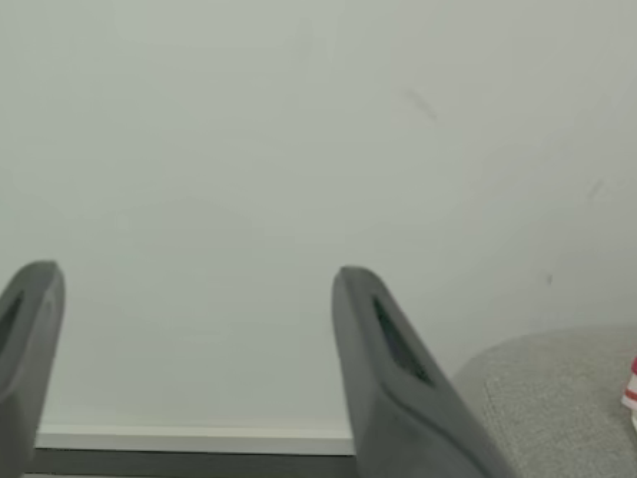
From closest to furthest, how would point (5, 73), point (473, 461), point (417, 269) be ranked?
point (473, 461), point (5, 73), point (417, 269)

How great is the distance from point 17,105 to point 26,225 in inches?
4.95

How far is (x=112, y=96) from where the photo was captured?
2.076 feet

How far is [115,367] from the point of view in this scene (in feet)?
2.47

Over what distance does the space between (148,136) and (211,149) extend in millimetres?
62

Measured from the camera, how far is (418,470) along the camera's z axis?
79 millimetres

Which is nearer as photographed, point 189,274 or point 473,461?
point 473,461

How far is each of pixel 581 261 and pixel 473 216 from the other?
0.12 m

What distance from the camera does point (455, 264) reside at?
715 millimetres

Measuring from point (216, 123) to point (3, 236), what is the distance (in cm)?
25.7

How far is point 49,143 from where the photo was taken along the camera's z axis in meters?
0.65

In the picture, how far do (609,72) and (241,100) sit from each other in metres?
0.32

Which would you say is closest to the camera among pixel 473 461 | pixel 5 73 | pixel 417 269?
pixel 473 461

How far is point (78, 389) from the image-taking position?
0.76m

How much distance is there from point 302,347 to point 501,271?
8.42 inches

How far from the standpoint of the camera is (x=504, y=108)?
65.3 cm

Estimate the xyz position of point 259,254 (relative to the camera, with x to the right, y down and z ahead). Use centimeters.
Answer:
(-6.2, 1.5, 70.3)

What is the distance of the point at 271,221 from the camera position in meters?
0.69

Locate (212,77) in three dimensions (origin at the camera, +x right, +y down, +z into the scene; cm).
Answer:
(-9.8, -14.7, 63.1)

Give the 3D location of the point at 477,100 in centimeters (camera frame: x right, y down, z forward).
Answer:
(13.7, -12.3, 64.9)

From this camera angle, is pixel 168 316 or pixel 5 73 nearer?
pixel 5 73

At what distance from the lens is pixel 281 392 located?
77.2 cm

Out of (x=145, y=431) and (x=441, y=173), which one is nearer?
(x=441, y=173)
